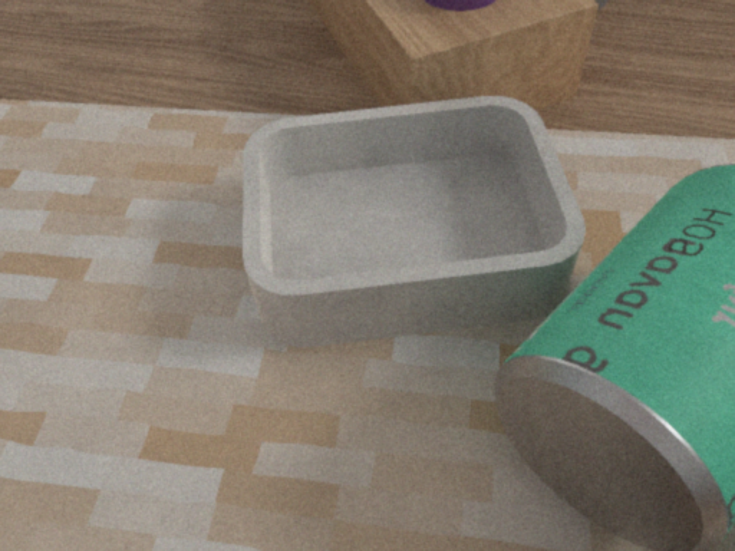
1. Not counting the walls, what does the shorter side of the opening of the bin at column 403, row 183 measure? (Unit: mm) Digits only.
84
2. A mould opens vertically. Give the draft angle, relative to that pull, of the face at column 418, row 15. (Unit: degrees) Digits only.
90
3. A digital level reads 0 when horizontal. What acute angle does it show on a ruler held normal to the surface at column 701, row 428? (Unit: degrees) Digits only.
63
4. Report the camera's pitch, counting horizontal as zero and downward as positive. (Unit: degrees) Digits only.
53
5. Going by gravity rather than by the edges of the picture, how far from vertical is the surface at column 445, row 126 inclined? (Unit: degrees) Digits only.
0
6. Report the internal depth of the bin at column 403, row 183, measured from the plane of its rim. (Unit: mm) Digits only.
29
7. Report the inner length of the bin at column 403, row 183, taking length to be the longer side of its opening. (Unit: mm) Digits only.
116
